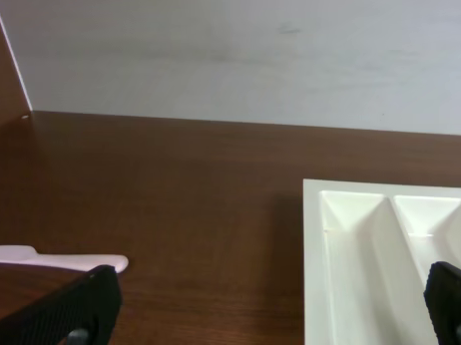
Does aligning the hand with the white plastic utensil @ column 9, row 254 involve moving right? no
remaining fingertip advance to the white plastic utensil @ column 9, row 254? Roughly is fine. 0.18 metres
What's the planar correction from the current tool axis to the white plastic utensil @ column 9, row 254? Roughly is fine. left: 0.27 metres, then down: 0.15 metres
